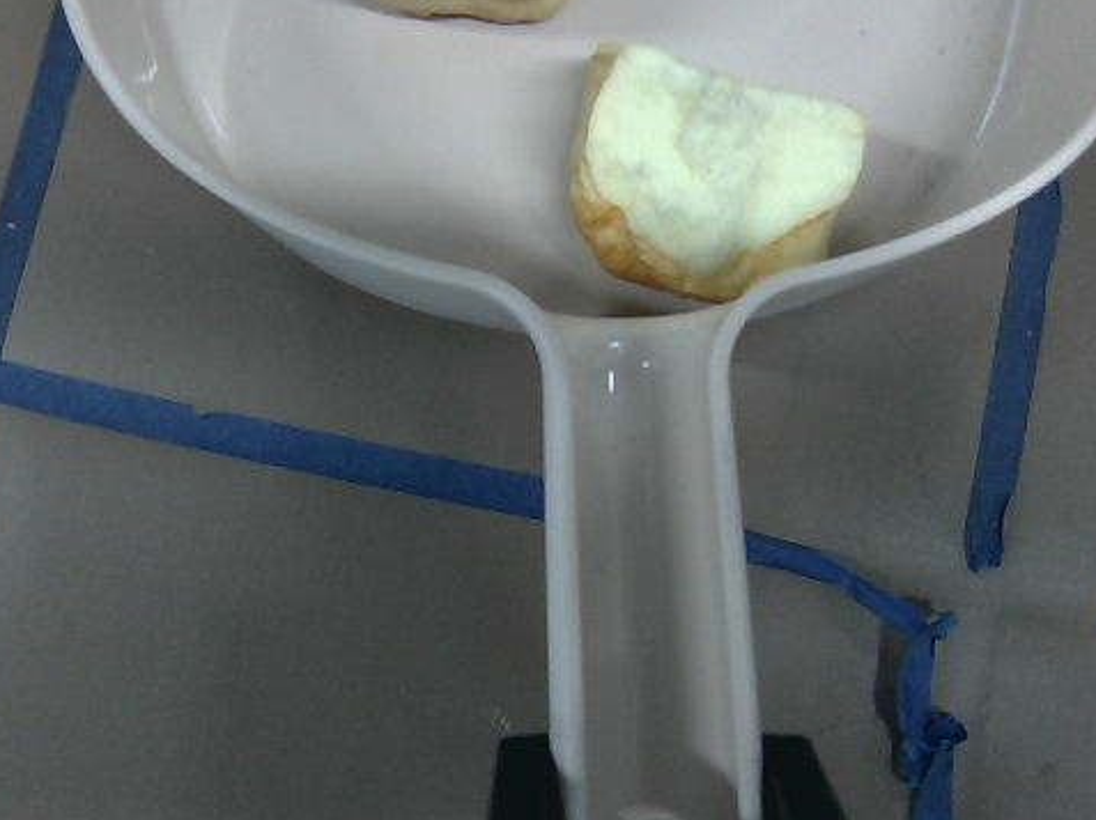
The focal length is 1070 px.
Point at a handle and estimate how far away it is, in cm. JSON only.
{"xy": [658, 733], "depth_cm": 15.1}
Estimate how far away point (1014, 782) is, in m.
0.237
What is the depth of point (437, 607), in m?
0.242
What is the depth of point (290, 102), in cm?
22.7
